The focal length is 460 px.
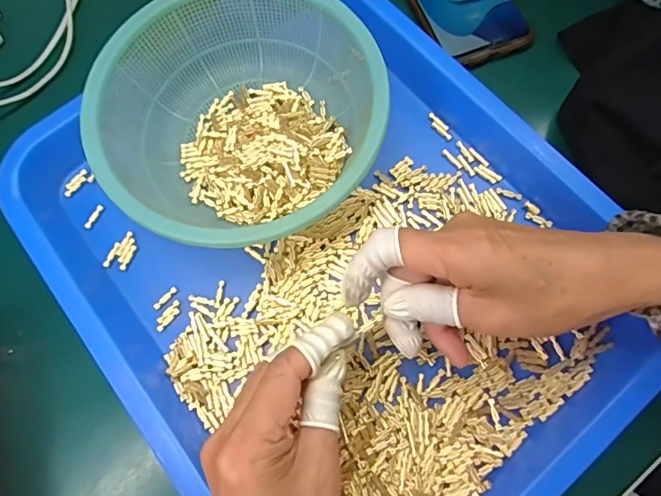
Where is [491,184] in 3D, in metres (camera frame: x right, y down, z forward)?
(0.115, -0.045, 0.326)

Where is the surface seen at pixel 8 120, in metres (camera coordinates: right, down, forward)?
(-0.259, -0.103, 0.382)

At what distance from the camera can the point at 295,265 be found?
0.313 meters

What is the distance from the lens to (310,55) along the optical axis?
347 millimetres

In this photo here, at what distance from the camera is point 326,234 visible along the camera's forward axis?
1.038 feet

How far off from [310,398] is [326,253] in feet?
0.366

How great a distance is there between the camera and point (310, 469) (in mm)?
206

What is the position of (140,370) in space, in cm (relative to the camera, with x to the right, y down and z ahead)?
(-11.7, 7.5, 29.6)

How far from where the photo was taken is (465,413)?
10.95 inches

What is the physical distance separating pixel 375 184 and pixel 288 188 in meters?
0.062

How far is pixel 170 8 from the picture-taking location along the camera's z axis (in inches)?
12.57

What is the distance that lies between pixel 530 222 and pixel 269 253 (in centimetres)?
18.2

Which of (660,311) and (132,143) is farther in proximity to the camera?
(132,143)

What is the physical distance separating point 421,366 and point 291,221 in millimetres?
122

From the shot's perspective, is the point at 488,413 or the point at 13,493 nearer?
the point at 488,413

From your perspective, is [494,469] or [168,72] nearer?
[494,469]

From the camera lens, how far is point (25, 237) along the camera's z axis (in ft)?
1.011

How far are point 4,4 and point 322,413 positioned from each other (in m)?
0.453

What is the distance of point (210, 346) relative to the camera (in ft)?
1.001

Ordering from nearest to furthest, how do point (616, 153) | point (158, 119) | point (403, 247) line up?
point (403, 247), point (616, 153), point (158, 119)

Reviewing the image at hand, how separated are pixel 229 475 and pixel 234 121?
0.242 meters

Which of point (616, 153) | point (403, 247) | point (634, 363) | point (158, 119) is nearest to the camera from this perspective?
point (403, 247)

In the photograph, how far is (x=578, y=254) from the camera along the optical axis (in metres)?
0.205
